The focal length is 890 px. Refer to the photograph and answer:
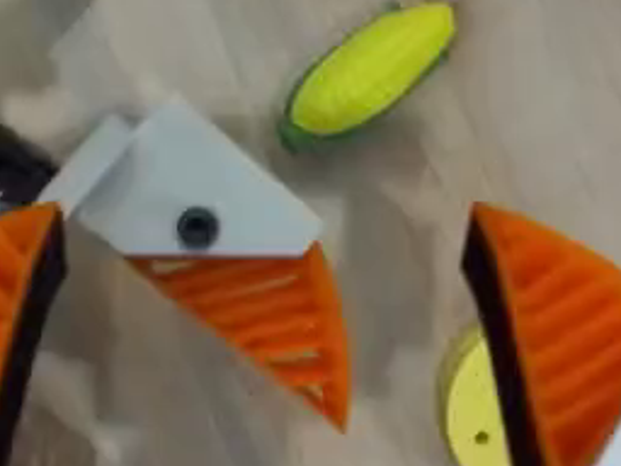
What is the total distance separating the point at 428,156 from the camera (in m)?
0.407

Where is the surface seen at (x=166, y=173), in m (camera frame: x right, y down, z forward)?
(-0.036, -0.015, 0.217)

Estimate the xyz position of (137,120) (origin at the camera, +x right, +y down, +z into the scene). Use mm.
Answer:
(-77, -50, 385)

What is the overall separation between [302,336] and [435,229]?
0.183 meters

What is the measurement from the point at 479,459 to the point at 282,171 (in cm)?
15.6

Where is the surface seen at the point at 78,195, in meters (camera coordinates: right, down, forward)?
(-0.053, -0.009, 0.201)

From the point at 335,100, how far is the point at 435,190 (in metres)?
0.073

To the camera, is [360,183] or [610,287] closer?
[610,287]

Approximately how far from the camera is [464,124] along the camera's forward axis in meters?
0.407

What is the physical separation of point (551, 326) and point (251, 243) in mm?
95

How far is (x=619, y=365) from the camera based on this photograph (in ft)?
0.454

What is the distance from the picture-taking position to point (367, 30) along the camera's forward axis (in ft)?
1.227

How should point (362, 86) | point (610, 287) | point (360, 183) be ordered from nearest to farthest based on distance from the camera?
point (610, 287), point (362, 86), point (360, 183)

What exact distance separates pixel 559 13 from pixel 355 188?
122 millimetres

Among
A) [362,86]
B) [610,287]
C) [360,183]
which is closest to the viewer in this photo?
[610,287]

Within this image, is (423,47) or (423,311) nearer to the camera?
(423,47)

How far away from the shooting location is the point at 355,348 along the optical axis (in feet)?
1.352

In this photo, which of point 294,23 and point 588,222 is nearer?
point 294,23

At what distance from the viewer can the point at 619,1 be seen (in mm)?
411

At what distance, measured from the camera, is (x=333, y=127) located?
0.368 m

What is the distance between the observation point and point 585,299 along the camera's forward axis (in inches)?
6.00

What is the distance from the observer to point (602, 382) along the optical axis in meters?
0.136

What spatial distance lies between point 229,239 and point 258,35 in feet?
0.615
